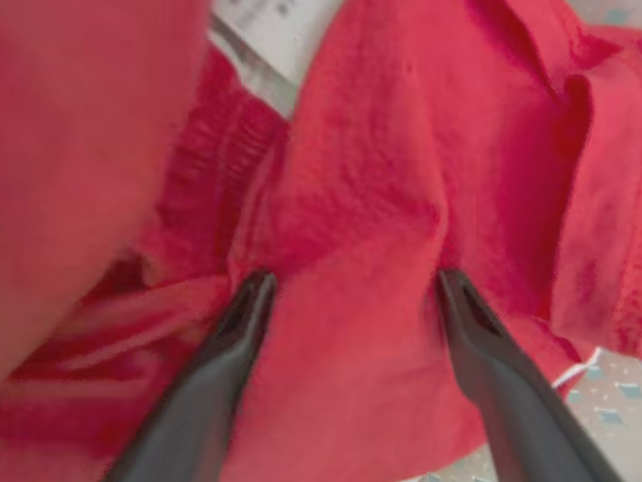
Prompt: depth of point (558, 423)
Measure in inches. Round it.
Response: 2

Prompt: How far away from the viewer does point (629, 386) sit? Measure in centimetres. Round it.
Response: 13

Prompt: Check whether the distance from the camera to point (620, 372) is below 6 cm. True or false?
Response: False.

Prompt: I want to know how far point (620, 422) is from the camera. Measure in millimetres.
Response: 122

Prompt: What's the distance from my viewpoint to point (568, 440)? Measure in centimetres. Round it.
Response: 6

